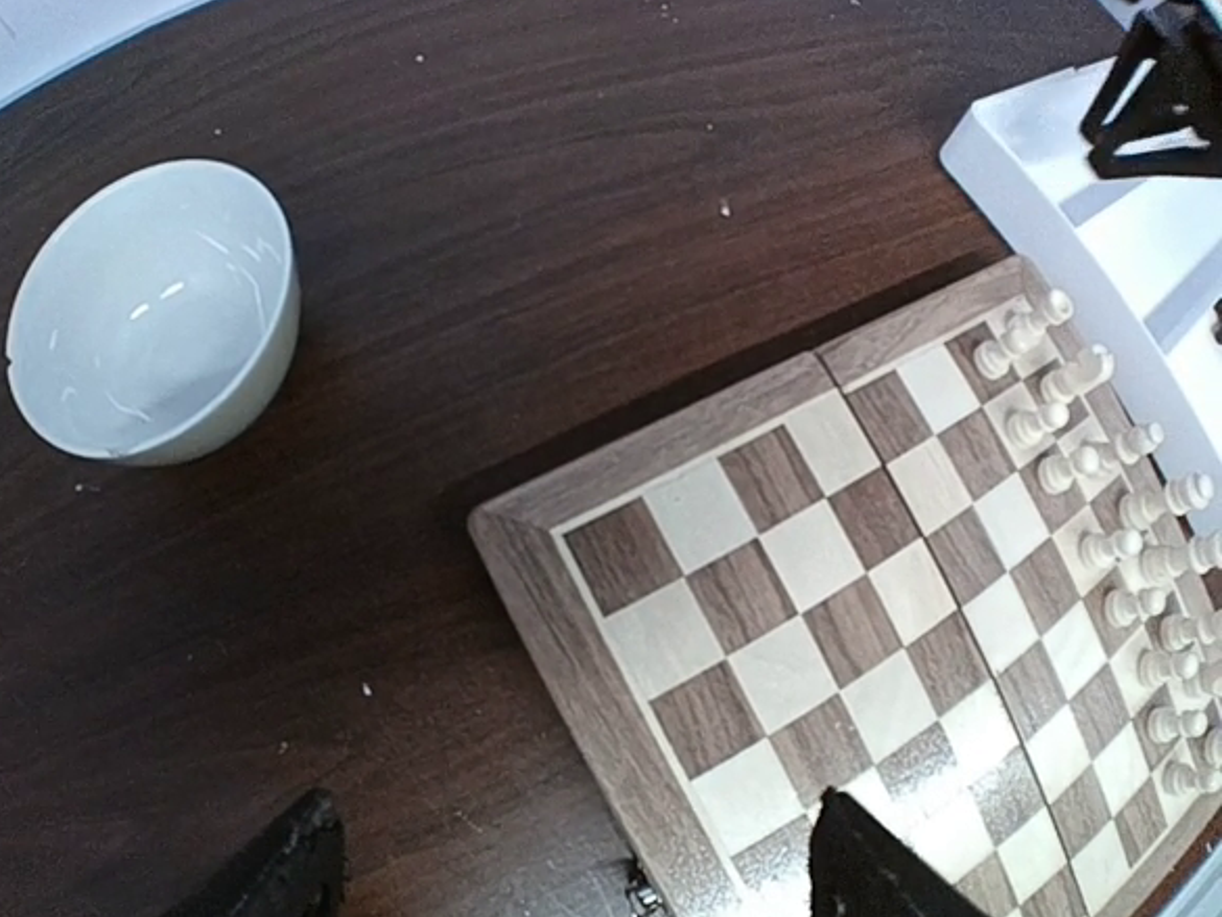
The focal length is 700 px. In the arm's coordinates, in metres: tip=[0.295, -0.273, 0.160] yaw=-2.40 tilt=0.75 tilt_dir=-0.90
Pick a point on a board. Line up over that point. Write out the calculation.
Board: at (815, 583)
Going straight down, the gripper lands at: (549, 754)
Offset right in the picture ~ 0.090 m
Offset up in the picture ~ 0.056 m
Picture right, in the arm's axes = (cos(yaw), sin(yaw)) = (cos(-2.40), sin(-2.40)) = (-0.737, -0.675)
Picture up, in the arm's axes = (-sin(yaw), cos(yaw)) = (0.675, -0.737)
Move = offset right * picture right + offset up * picture up = 0.090 * (-0.737, -0.675) + 0.056 * (0.675, -0.737) = (-0.029, -0.102) m
Target = tip + move = (0.295, -0.273) + (-0.029, -0.102) = (0.266, -0.375) m
Distance to move = sqrt((-0.029)**2 + (-0.102)**2) = 0.106 m
Lined up already (within 0.02 m)? 0.106 >= 0.02, so no
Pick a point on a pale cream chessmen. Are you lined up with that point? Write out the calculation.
Pale cream chessmen: at (1089, 366)
Going straight down, the gripper lands at: (549, 754)
Offset right in the picture ~ 0.212 m
Offset up in the picture ~ 0.134 m
Picture right, in the arm's axes = (cos(yaw), sin(yaw)) = (cos(-2.40), sin(-2.40)) = (-0.737, -0.675)
Picture up, in the arm's axes = (-sin(yaw), cos(yaw)) = (0.675, -0.737)
Move = offset right * picture right + offset up * picture up = 0.212 * (-0.737, -0.675) + 0.134 * (0.675, -0.737) = (-0.066, -0.242) m
Target = tip + move = (0.295, -0.273) + (-0.066, -0.242) = (0.229, -0.515) m
Distance to move = sqrt((-0.066)**2 + (-0.242)**2) = 0.251 m
Lined up (within 0.02 m)? 0.251 >= 0.02, so no
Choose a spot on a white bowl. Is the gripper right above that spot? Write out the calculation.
White bowl: at (151, 333)
Going straight down, the gripper lands at: (549, 754)
Offset right in the picture ~ -0.167 m
Offset up in the picture ~ 0.150 m
Picture right, in the arm's axes = (cos(yaw), sin(yaw)) = (cos(-2.40), sin(-2.40)) = (-0.737, -0.675)
Picture up, in the arm's axes = (-sin(yaw), cos(yaw)) = (0.675, -0.737)
Move = offset right * picture right + offset up * picture up = -0.167 * (-0.737, -0.675) + 0.150 * (0.675, -0.737) = (0.224, 0.002) m
Target = tip + move = (0.295, -0.273) + (0.224, 0.002) = (0.519, -0.271) m
Distance to move = sqrt(0.224**2 + 0.002**2) = 0.224 m
Lined up (within 0.02 m)? 0.224 >= 0.02, so no
